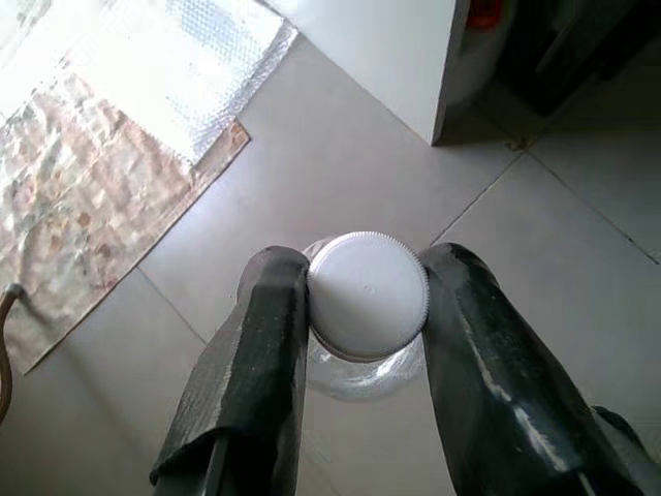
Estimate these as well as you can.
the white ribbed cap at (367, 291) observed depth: 8.6 cm.
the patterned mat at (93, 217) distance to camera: 76.8 cm.
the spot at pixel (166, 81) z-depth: 73.6 cm.
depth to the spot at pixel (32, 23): 82.3 cm.
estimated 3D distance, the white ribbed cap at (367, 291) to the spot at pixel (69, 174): 87.1 cm.
